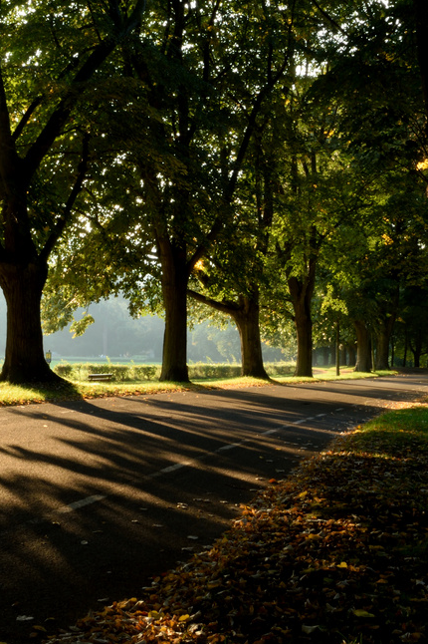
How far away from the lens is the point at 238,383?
27152 mm

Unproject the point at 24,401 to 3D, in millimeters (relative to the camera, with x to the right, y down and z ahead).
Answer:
(-4298, 1780, 14618)

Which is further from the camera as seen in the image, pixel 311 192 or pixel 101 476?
pixel 311 192

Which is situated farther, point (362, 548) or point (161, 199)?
point (161, 199)

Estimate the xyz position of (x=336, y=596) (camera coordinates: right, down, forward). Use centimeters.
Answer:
(79, 176, 440)

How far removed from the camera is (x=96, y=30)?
60.6 feet

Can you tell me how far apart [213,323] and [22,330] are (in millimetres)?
25301

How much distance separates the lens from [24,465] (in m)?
7.78

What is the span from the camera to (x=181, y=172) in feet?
53.9

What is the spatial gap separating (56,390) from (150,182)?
6.19 metres

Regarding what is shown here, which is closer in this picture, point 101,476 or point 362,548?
point 362,548

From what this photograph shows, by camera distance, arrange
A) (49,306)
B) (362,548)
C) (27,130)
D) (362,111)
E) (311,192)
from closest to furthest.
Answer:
(362,548) → (362,111) → (27,130) → (311,192) → (49,306)

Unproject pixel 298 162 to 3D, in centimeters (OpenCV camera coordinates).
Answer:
(454, -860, 3477)

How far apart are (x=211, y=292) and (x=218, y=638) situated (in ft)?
83.2

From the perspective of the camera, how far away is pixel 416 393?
2801 cm

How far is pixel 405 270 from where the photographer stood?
130 feet

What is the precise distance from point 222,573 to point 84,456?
168 inches

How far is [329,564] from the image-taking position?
16.2ft

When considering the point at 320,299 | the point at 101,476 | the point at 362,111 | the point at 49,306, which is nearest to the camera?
the point at 101,476

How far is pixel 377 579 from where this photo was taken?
4.68 m

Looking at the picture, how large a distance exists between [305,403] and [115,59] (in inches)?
470

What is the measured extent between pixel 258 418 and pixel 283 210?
14.0m

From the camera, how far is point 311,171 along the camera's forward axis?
107 ft
